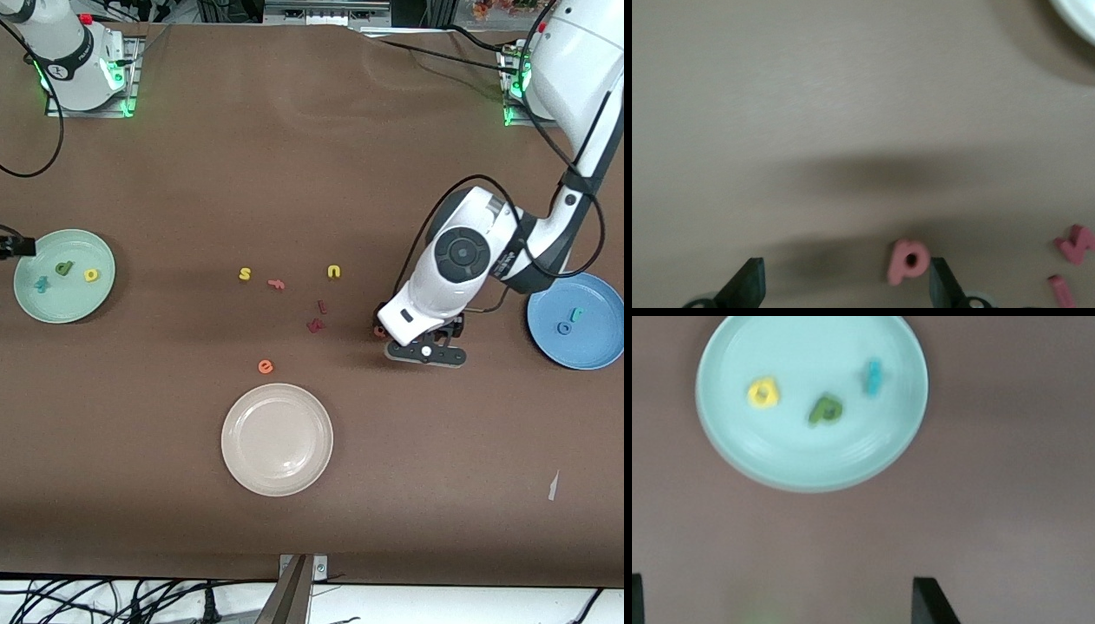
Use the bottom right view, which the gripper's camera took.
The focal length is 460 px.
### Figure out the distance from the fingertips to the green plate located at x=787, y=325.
~26.1cm.

